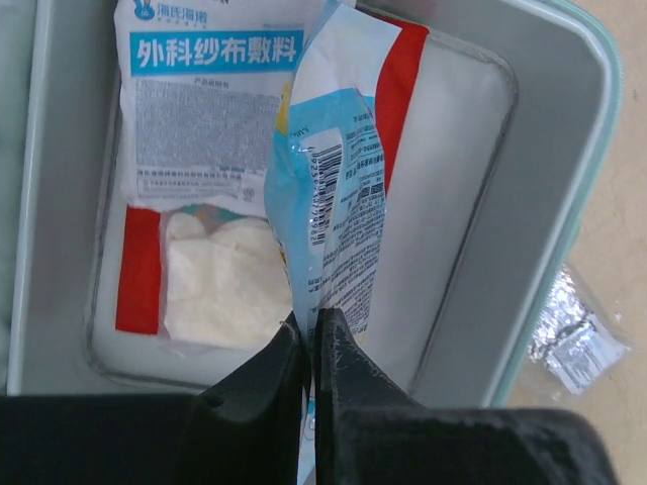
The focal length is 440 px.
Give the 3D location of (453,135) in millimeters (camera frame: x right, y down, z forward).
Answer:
(74, -61, 245)

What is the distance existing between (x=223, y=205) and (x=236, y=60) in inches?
2.43

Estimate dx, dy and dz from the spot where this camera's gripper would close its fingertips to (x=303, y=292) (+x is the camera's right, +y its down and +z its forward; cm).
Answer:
(-0.4, -1.2, -2.6)

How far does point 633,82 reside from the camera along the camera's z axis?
0.26 m

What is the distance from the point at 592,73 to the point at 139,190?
20.4 centimetres

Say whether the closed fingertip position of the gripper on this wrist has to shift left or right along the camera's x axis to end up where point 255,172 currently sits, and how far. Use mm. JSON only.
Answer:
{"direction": "left", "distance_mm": 29}

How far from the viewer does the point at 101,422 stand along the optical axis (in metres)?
0.03

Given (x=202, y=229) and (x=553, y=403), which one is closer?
(x=202, y=229)

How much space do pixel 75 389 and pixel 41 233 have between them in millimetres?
109

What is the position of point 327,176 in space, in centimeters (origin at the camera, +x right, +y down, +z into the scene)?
(0.1, -1.8, 11.9)

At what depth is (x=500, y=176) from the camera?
244 mm

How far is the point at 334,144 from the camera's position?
12.2cm

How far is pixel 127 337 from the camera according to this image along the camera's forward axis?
25.7 cm

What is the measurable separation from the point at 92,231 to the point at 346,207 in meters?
0.16

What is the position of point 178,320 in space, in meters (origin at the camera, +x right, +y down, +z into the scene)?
(-0.075, 0.041, 0.229)

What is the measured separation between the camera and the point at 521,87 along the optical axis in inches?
9.27

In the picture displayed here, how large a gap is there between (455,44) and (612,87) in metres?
0.08

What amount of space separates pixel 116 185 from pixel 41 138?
0.247 ft

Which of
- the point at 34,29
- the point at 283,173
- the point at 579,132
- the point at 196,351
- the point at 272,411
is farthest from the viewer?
the point at 196,351

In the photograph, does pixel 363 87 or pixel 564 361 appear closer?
pixel 363 87

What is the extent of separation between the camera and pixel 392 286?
0.883 ft

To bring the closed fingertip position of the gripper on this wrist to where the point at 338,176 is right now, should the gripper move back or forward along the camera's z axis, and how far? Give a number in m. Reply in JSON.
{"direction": "back", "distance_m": 0.024}

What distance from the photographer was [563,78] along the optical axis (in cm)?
19.7

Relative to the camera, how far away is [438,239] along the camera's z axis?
26.3 cm

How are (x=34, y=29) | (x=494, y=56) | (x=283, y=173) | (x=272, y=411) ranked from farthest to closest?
1. (x=494, y=56)
2. (x=34, y=29)
3. (x=283, y=173)
4. (x=272, y=411)

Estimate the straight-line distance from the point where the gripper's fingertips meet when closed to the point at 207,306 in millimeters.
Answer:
94

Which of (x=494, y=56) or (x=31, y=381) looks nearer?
(x=31, y=381)
